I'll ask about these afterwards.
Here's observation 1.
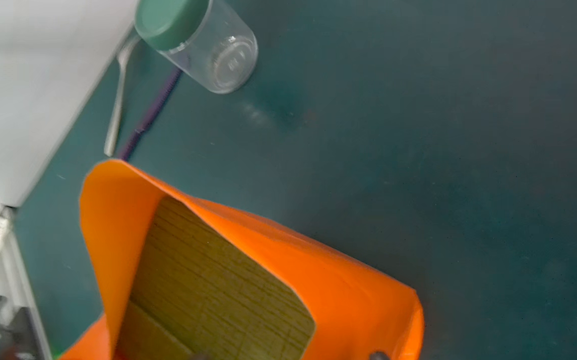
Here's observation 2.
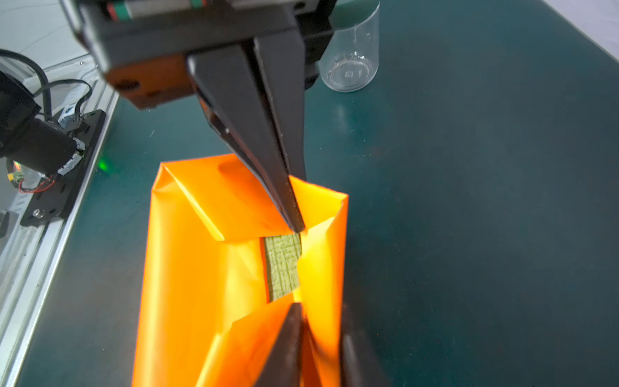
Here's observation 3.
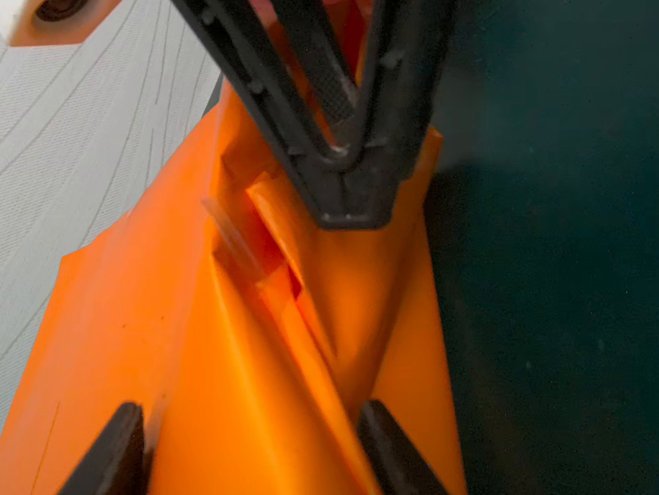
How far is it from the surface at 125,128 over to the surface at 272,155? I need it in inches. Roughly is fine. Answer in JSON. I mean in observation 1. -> {"result_in": 11}
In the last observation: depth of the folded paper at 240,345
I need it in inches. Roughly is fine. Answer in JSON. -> {"result_in": 3}
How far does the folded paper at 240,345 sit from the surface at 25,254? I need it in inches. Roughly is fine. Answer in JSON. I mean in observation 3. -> {"result_in": 18}
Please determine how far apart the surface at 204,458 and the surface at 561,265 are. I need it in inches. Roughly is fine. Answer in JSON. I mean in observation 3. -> {"result_in": 4}
